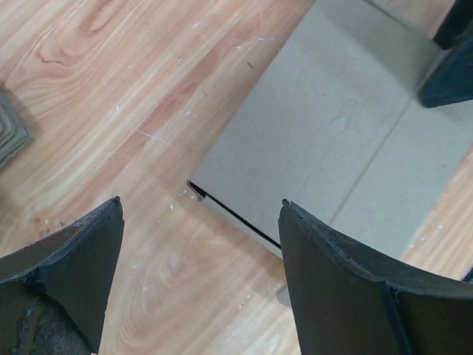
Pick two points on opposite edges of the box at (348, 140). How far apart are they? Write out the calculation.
Actual size ≈ 17.8 cm
Endpoints: (272, 250), (423, 34)
Apparent size = √((423 - 272)² + (250 - 34)²) = 264 px
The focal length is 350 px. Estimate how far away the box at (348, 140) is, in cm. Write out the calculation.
Depth = focal length × actual size / apparent size = 350 × 17.8 / 264 = 23.6 cm
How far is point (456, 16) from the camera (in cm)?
22.9
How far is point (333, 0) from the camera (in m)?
0.237
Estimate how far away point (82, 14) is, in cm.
28.8
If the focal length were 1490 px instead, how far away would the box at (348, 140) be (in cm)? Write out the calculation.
Depth = focal length × actual size / apparent size = 1490 × 17.8 / 264 = 100.5 cm
